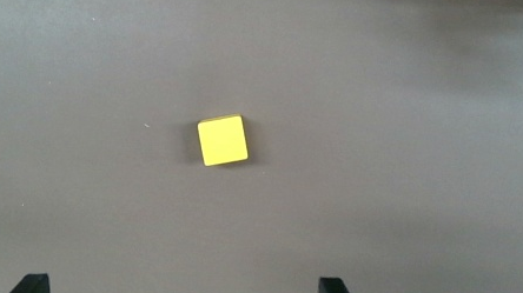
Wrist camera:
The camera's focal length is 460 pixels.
Question: To pick up the yellow block, how wide is it across?
Answer: 50 mm

Question: How far away does the yellow block sit from the point where this was shot?
Answer: 511 mm

